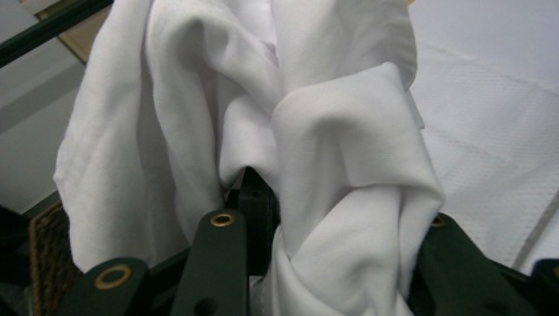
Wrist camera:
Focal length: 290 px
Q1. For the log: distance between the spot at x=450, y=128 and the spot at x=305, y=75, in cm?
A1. Roughly 35.9 centimetres.

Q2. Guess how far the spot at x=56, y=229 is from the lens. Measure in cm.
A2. I'd estimate 31.5 centimetres.

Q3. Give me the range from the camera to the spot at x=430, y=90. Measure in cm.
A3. It's about 40.3 centimetres away.

